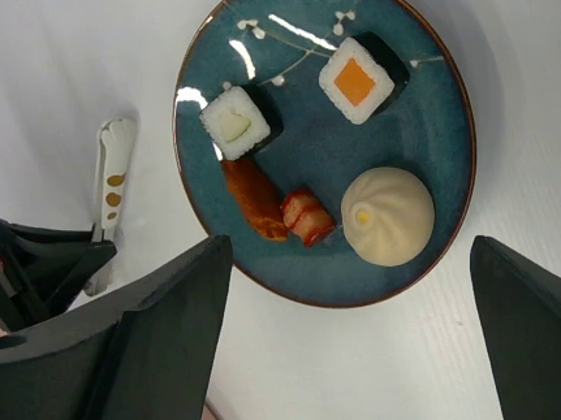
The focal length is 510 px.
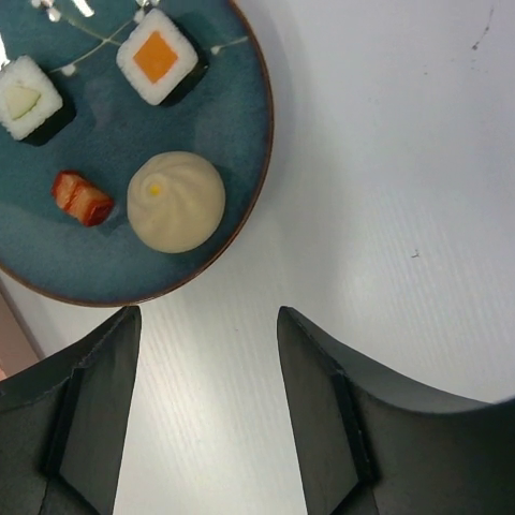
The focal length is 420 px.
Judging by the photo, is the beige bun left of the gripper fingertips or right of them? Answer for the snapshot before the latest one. right
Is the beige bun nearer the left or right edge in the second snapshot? left
